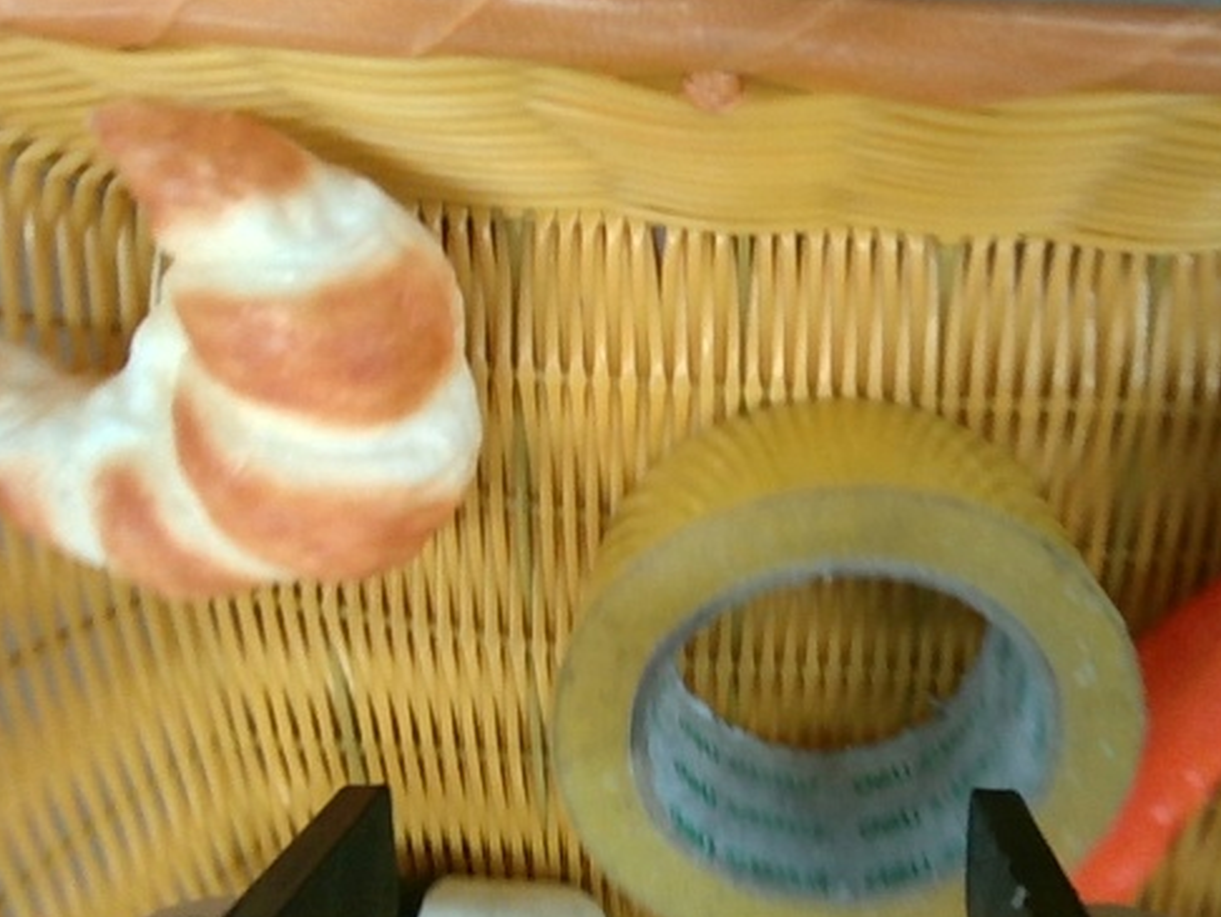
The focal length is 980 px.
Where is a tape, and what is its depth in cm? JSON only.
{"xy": [792, 855], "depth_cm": 21.2}
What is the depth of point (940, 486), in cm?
17.0
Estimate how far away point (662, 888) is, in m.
0.199
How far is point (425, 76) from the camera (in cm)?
13.8
